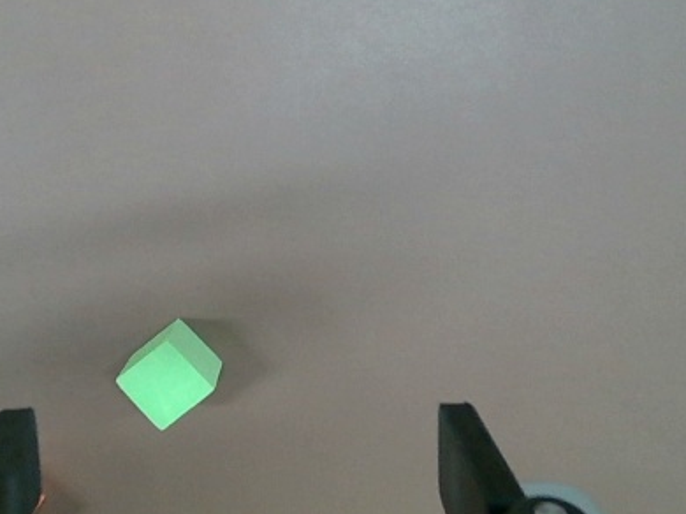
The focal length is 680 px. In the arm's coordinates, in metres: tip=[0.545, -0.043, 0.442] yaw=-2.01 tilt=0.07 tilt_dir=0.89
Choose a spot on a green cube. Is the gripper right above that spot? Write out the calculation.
Green cube: pixel (171, 374)
Going straight down, the gripper lands at: (303, 183)
Error right in the image ~ -0.111 m
Error up in the image ~ -0.152 m
Image right, in the arm's axes = (cos(yaw), sin(yaw)) = (cos(-2.01), sin(-2.01)) = (-0.425, -0.905)
Image up, in the arm's axes = (-sin(yaw), cos(yaw)) = (0.905, -0.425)
Move = error right * image right + error up * image up = -0.111 * (-0.425, -0.905) + (-0.152) * (0.905, -0.425) = (-0.090, 0.165) m
New position = tip + move = (0.545, -0.043) + (-0.090, 0.165) = (0.455, 0.122) m
Length of the move = sqrt((-0.090)**2 + 0.165**2) = 0.188 m
Lined up (within 0.02 m)? 0.188 >= 0.02, so no
